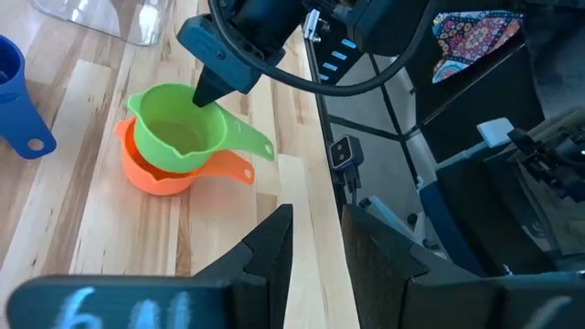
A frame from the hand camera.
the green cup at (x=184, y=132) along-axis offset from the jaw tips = 20.3 cm
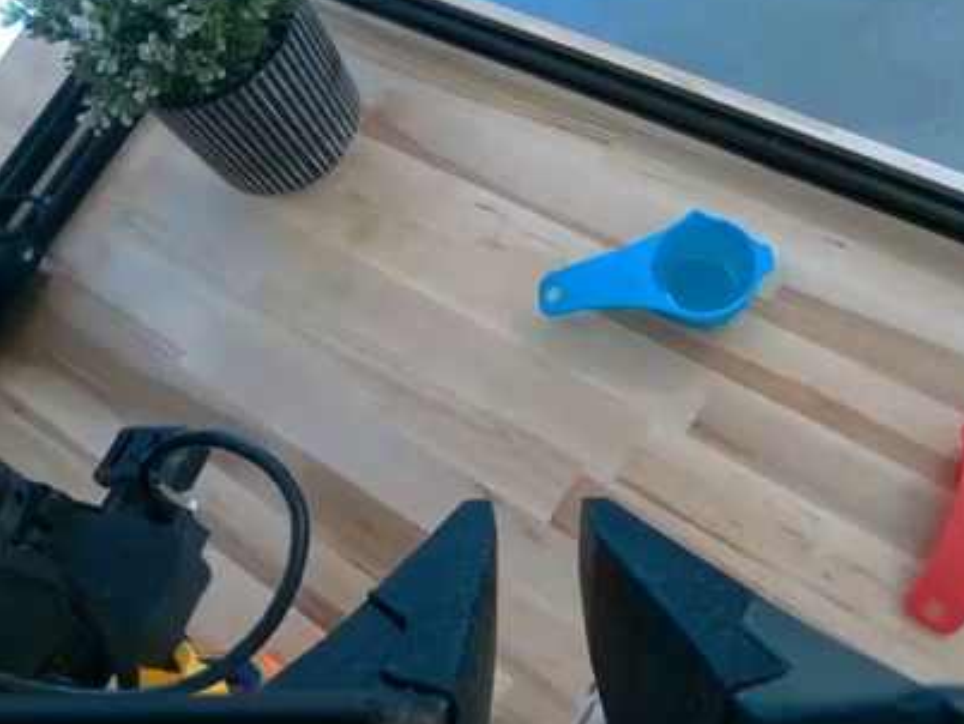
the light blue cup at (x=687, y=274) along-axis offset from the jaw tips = 38.3 cm
